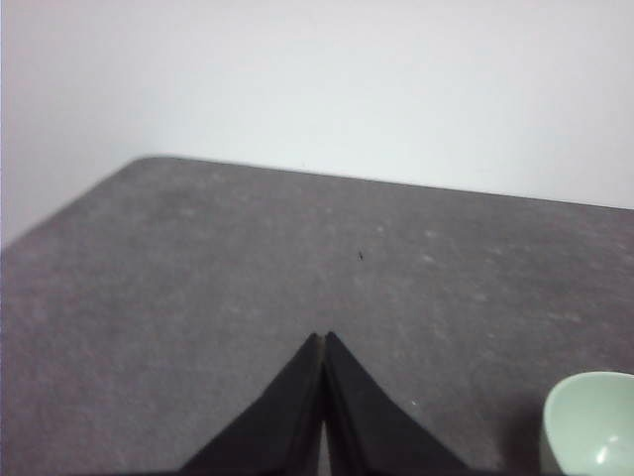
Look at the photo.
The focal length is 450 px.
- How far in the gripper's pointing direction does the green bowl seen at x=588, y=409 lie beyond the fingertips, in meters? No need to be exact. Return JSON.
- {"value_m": 0.12}
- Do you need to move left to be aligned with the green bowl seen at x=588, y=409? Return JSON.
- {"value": false}
